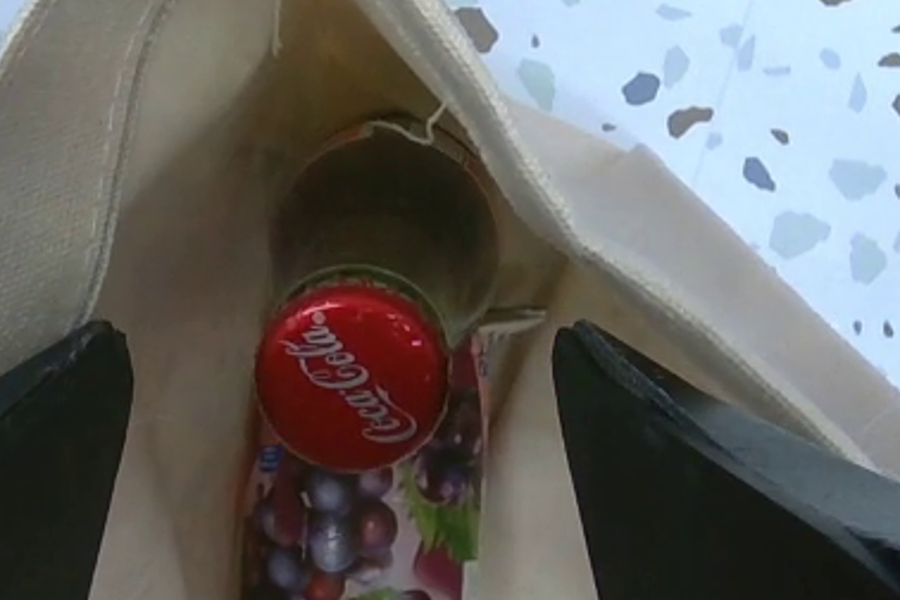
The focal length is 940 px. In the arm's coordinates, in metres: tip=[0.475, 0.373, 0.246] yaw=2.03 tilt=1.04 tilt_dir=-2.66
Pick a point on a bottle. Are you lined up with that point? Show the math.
Bottle: pixel (382, 341)
Going straight down, the gripper lands at: (336, 343)
Gap right in the image ~ 0.008 m
Gap up in the image ~ 0.000 m
Image right, in the arm's axes = (cos(yaw), sin(yaw)) = (cos(2.03), sin(2.03)) = (-0.443, 0.896)
Image up, in the arm's axes = (-sin(yaw), cos(yaw)) = (-0.896, -0.443)
Move = gap right * image right + gap up * image up = 0.008 * (-0.443, 0.896) + 0.000 * (-0.896, -0.443) = (-0.004, 0.007) m
New position = tip + move = (0.475, 0.373) + (-0.004, 0.007) = (0.471, 0.380) m
Length of the move = sqrt((-0.004)**2 + 0.007**2) = 0.008 m
Lined up (within 0.02 m)? 0.008 < 0.02, so yes
